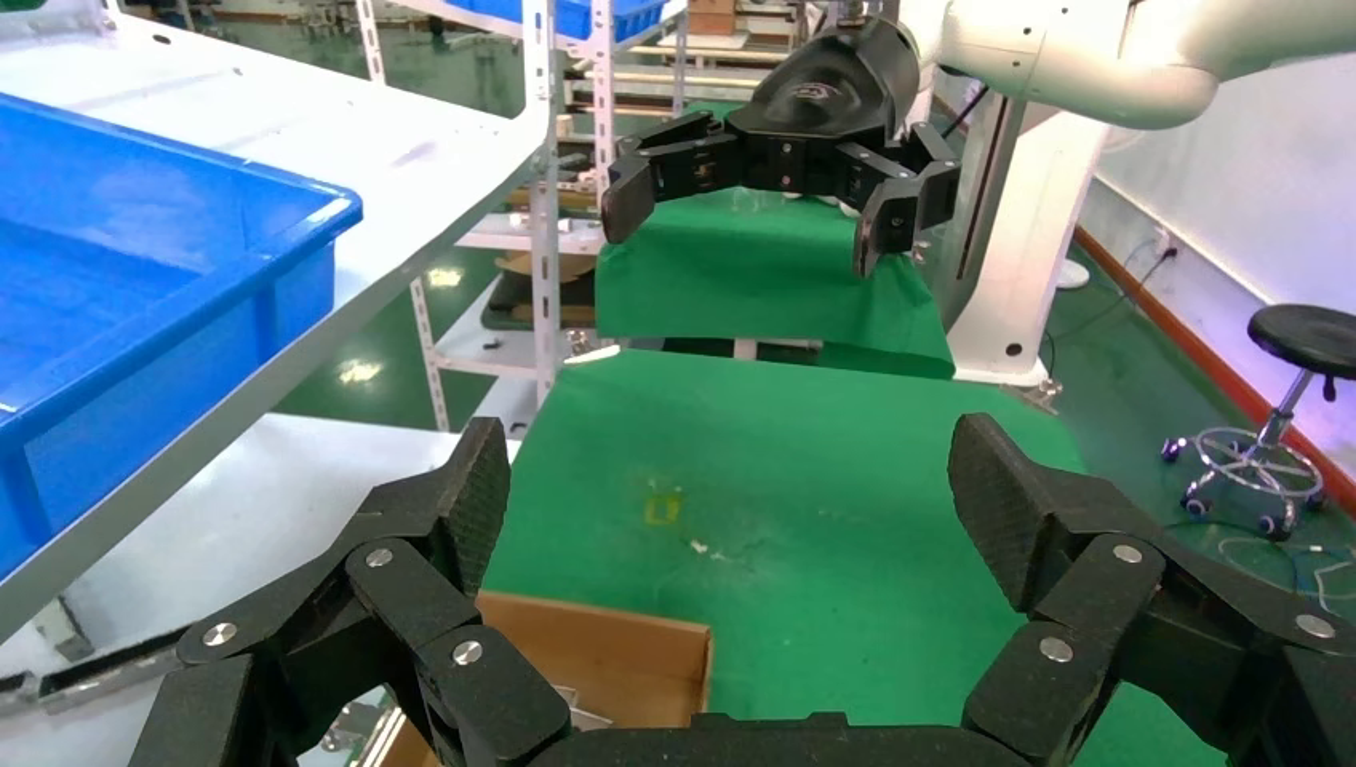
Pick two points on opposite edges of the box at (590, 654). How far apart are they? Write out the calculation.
Actual span ~ 7.0 cm
Opposite edges: (582, 707), (599, 608)
Apparent span = sqrt((599 - 582)**2 + (707 - 608)**2) = 100 px
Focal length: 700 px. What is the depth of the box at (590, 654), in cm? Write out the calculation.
Depth = focal length * actual span / apparent span = 700 * 7.0 / 100 = 49.0 cm
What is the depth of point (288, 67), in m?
0.71
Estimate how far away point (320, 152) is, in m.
0.56
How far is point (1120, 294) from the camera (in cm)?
309.6
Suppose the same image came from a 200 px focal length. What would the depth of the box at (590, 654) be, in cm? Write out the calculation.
Depth = focal length * actual span / apparent span = 200 * 7.0 / 100 = 14.0 cm
